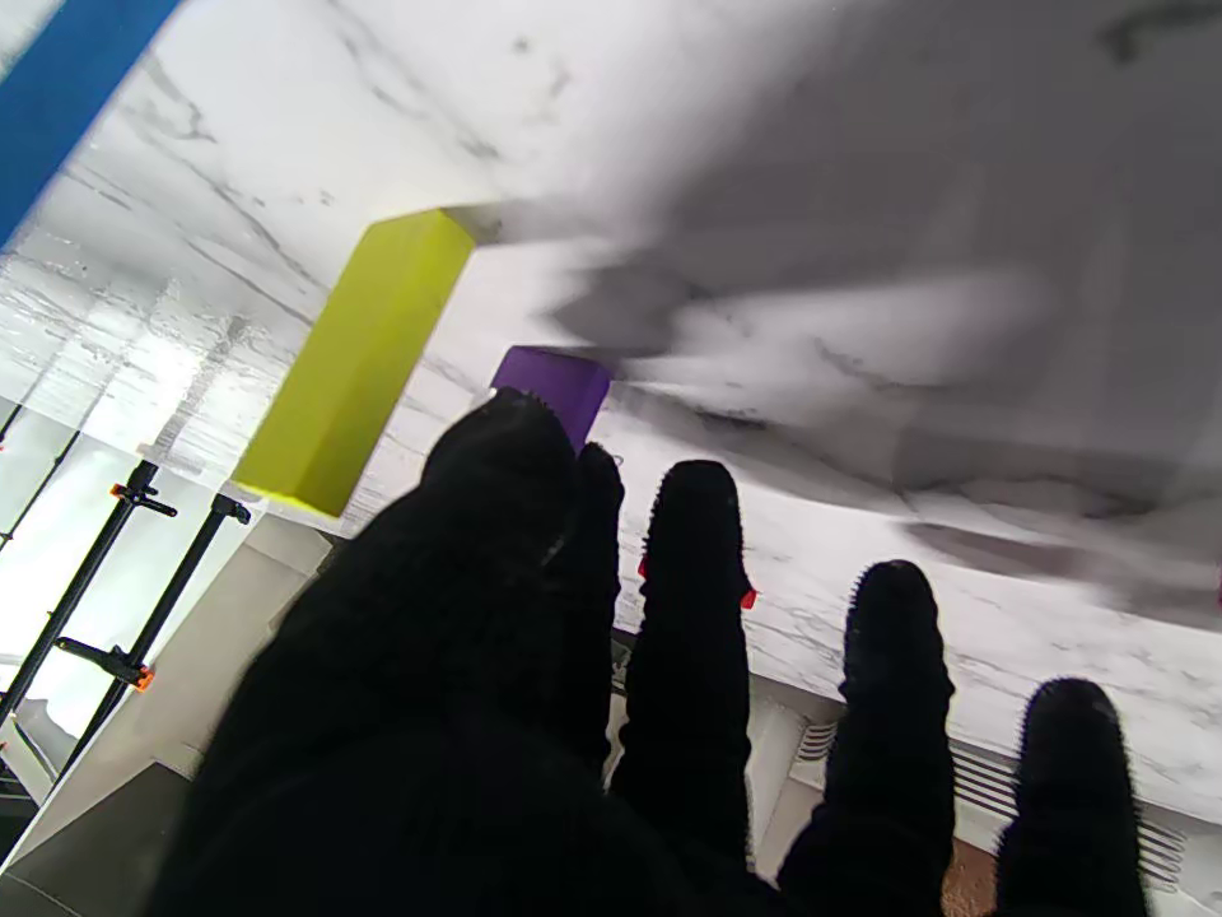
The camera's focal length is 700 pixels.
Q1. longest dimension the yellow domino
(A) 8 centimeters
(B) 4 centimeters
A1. B

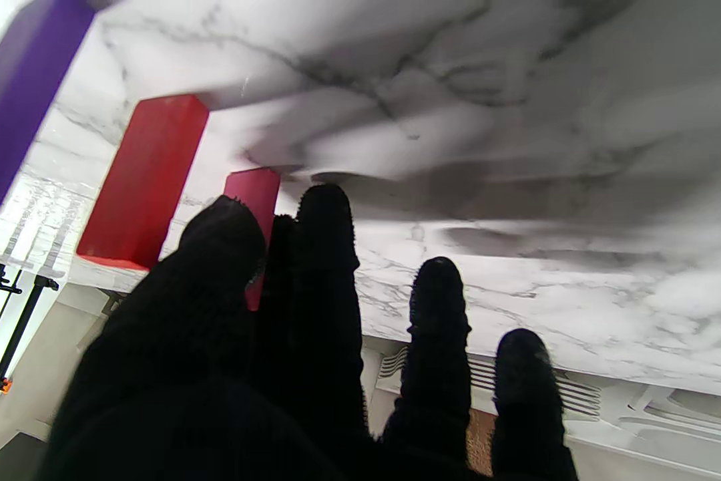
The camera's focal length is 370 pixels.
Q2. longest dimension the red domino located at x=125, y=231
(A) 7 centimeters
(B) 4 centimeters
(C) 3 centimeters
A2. B

